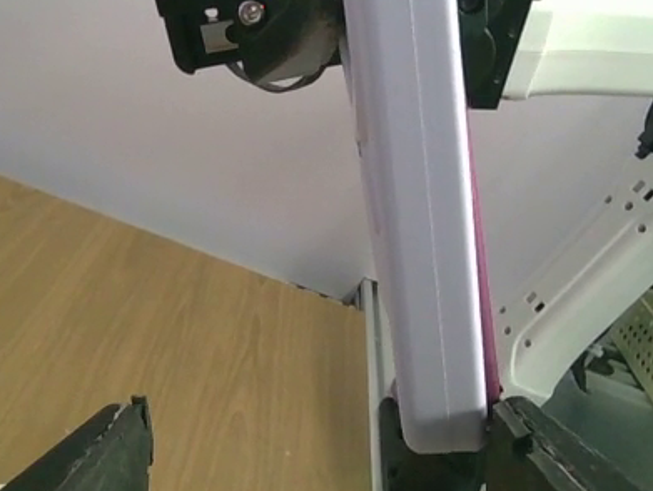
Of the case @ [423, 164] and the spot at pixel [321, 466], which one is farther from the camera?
The spot at pixel [321, 466] is the farther one.
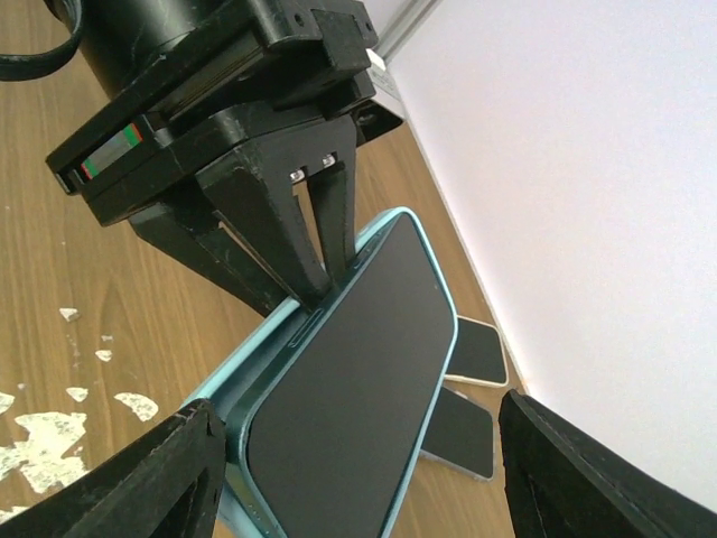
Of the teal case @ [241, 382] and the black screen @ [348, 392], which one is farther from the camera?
The black screen is the farther one.
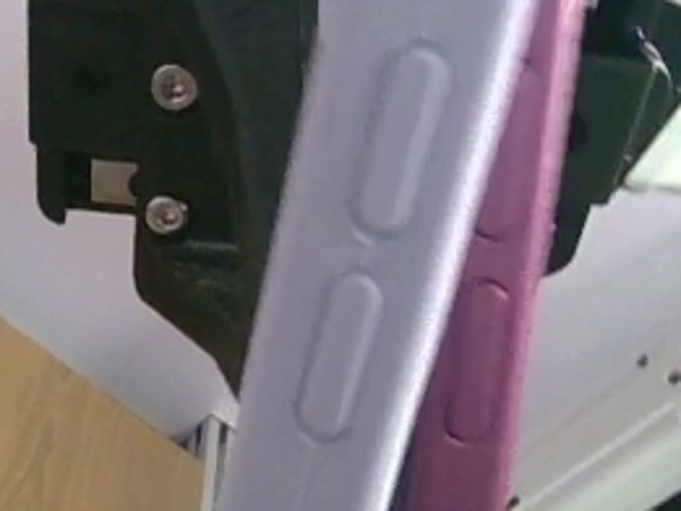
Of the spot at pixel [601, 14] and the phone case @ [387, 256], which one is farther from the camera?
The spot at pixel [601, 14] is the farther one.
